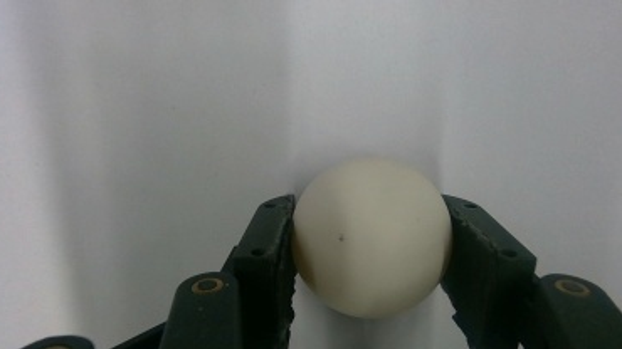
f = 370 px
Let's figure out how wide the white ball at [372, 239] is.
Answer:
1.3 inches.
